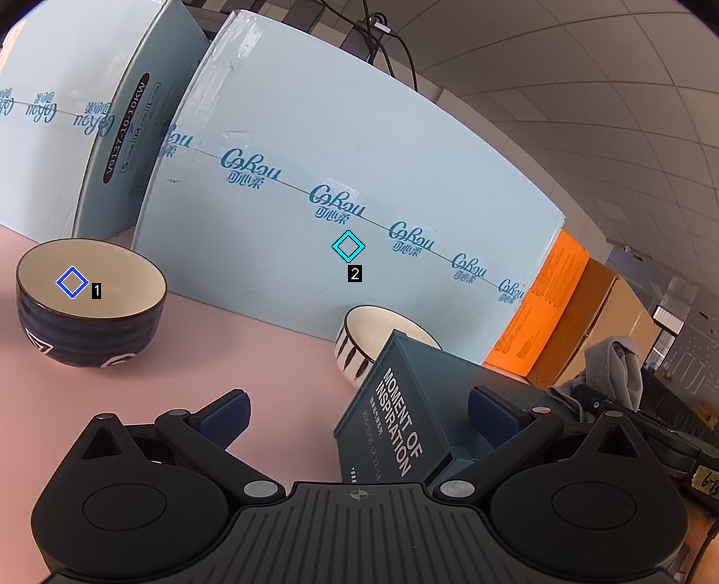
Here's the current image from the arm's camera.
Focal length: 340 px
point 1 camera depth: 7.6 inches
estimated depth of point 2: 13.2 inches
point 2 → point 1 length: 10.3 inches
